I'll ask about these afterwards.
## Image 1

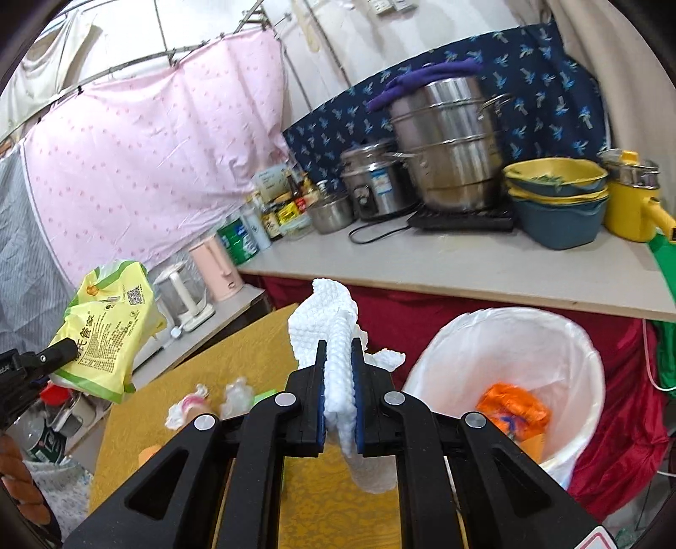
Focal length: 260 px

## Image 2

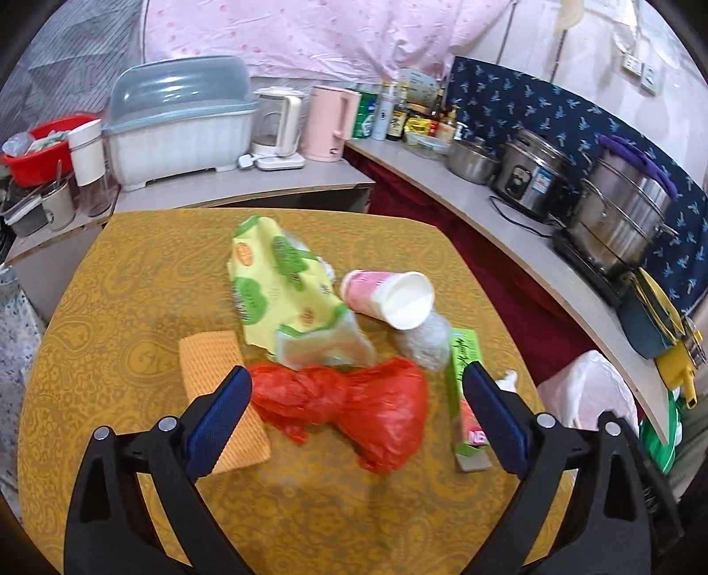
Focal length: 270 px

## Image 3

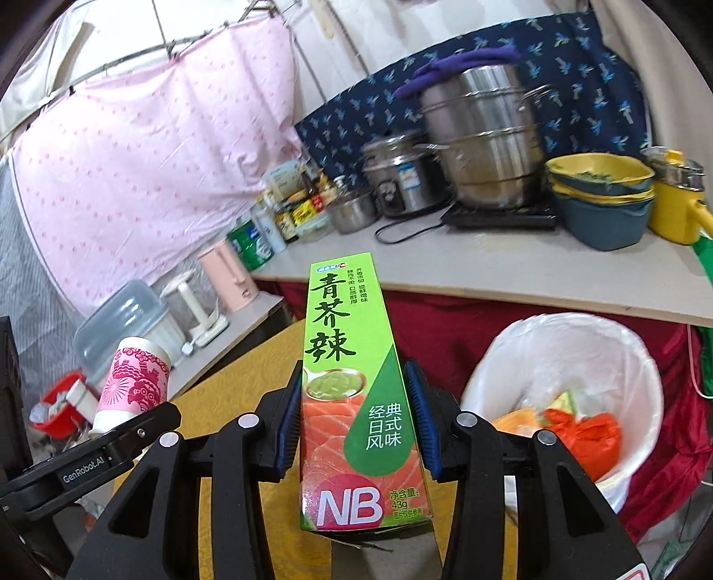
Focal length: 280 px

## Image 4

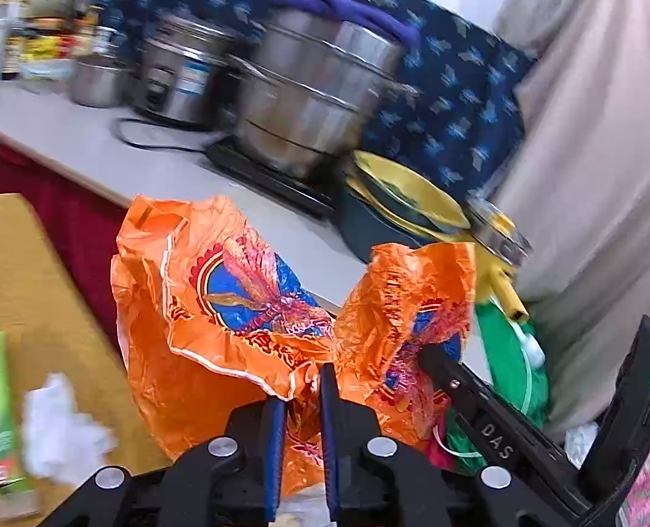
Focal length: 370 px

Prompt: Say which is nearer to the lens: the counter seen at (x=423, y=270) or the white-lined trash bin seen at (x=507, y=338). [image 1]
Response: The white-lined trash bin.

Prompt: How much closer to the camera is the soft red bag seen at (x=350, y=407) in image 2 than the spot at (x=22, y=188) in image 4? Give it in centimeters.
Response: 39.2 cm.

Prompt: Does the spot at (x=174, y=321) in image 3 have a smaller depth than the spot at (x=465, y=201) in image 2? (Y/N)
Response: N.

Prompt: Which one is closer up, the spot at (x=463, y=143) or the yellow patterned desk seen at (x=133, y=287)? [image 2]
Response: The yellow patterned desk seen at (x=133, y=287).

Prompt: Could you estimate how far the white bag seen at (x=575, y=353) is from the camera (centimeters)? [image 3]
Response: Approximately 31.0 cm.

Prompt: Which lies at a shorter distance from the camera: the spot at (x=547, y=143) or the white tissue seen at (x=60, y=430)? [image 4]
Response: The white tissue seen at (x=60, y=430).

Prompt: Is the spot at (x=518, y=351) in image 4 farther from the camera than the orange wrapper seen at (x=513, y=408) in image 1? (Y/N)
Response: Y.

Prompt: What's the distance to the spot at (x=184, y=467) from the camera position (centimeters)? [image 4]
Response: Approximately 6.6 cm.

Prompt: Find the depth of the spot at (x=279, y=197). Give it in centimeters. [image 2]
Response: Approximately 61.8 cm.

